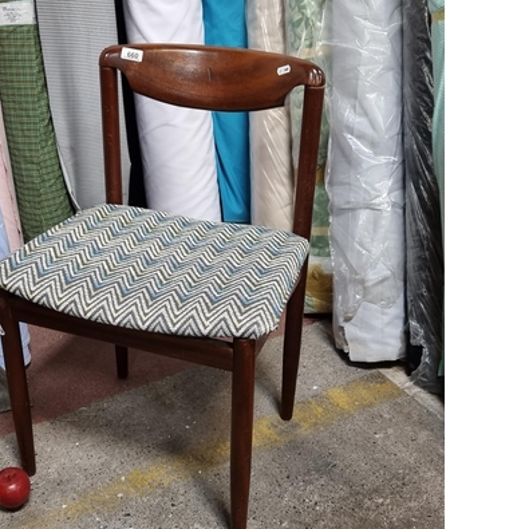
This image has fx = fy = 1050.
### will need to grip the wooden chair located at (173, 253), how wide is it
Use feet.
1.5 feet

### What's the depth of the chair seat located at (157, 271) in this frame (feet)?
6.1 feet

### How long is the wooden chair located at (173, 253) (feet)?
2.8 feet

